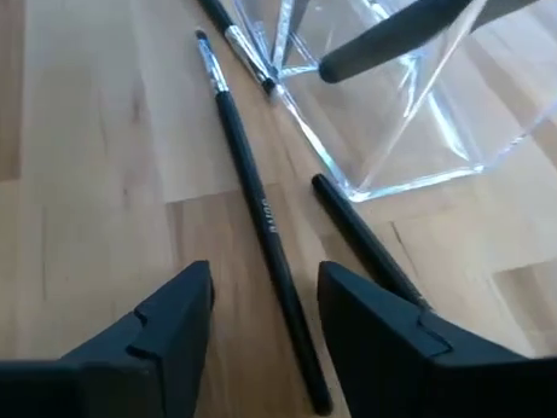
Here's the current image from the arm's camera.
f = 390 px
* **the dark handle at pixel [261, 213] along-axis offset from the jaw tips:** 1 cm
